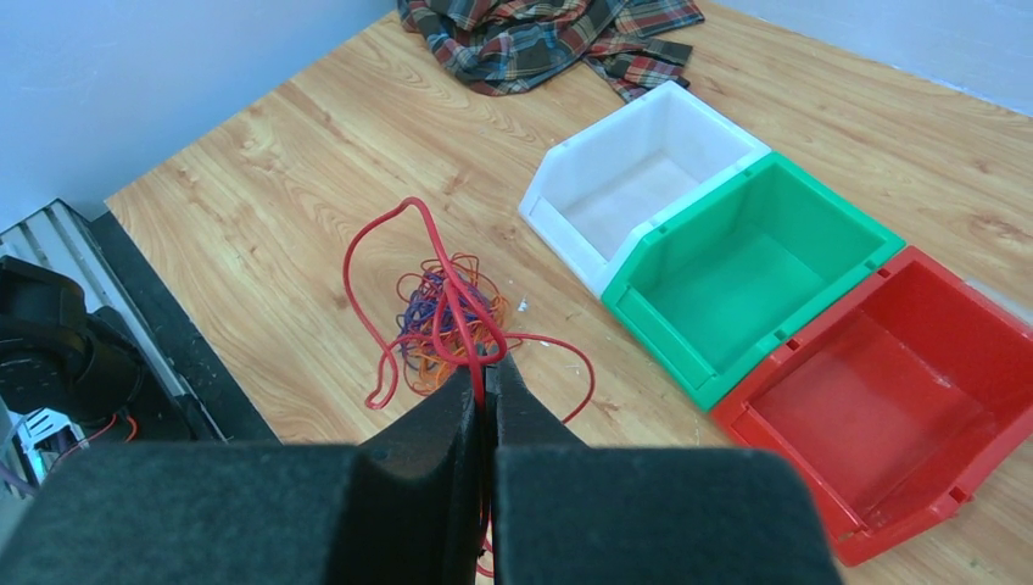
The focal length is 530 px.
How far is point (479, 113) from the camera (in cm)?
61.0
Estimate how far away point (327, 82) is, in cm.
68.1
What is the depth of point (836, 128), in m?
0.531
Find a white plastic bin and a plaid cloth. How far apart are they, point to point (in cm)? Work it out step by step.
White plastic bin: at (636, 167), depth ≈ 53.4 cm
Plaid cloth: at (503, 43), depth ≈ 61.6 cm
Difference in the image plane ≈ 21.5 cm
Depth difference = 61.6 - 53.4 = 8.2 cm
Straight-line distance = √(difference in the image plane² + depth difference²) = √(21.5² + 8.2²) = 23.0 cm
